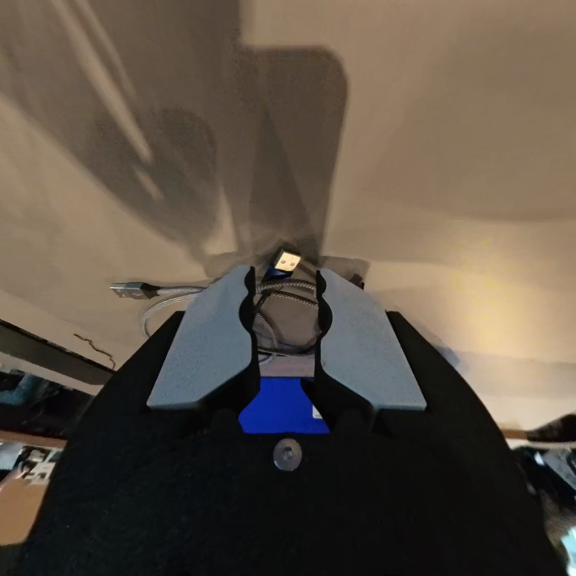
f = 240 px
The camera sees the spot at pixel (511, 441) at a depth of 42.1 cm.
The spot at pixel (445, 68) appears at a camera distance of 7.5 cm.
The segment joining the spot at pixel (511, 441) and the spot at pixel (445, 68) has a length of 59.0 cm.
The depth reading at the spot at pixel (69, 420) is 133.5 cm.
